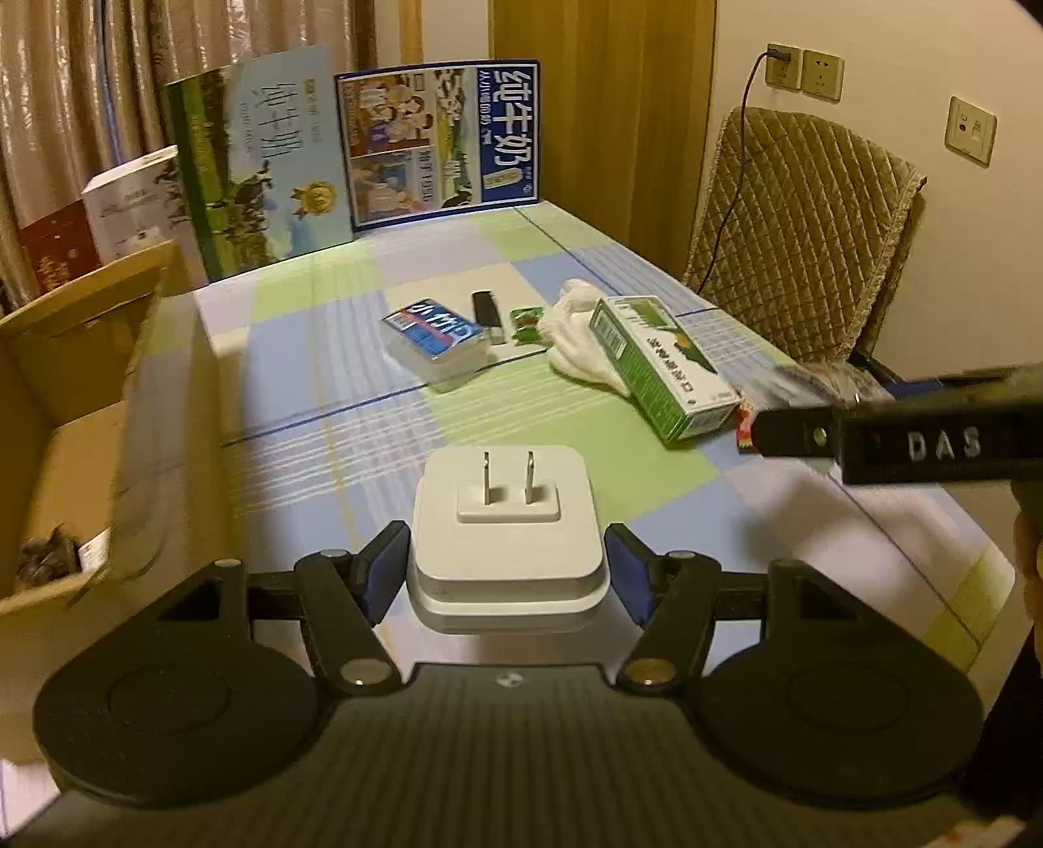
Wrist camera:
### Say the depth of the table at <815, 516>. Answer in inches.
10.4

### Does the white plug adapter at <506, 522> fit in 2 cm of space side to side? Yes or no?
No

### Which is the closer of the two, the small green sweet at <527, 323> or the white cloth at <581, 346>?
white cloth

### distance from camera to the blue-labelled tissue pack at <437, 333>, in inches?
14.5

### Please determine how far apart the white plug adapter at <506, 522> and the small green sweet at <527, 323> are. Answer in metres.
0.297

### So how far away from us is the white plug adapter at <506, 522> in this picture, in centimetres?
13.7

